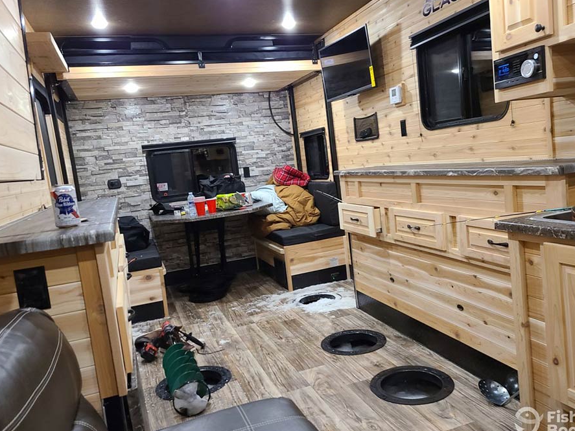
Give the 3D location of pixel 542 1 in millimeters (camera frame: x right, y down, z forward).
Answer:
(1045, -874, 1883)

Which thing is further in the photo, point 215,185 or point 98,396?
point 215,185

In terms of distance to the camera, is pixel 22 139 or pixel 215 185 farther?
pixel 215 185

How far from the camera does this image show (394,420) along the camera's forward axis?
2.31 meters

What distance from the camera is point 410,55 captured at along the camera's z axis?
3.65m

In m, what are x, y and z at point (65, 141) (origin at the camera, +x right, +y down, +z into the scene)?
(-2.42, -0.80, 5.18)

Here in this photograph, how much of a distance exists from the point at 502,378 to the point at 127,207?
14.7 feet

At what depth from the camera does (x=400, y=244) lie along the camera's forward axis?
10.4 ft

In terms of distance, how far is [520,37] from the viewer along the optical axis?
2031mm

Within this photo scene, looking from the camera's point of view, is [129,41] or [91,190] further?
[91,190]

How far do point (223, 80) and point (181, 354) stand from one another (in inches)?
124

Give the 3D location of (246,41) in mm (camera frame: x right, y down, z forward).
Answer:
(-428, -1831, 4964)

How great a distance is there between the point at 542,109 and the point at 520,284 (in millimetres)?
1163

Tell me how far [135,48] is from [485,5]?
10.6ft

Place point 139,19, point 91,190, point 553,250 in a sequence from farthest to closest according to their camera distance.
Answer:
1. point 91,190
2. point 139,19
3. point 553,250

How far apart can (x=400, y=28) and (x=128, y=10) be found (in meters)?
2.24

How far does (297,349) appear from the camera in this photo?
3.33m

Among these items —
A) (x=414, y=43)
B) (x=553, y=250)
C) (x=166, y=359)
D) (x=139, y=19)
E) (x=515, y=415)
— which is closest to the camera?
(x=553, y=250)

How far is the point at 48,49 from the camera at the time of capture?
11.3 feet

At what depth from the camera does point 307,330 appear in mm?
3675

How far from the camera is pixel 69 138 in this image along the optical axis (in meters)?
5.34

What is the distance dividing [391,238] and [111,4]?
2832mm

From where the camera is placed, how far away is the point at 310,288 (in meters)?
4.81
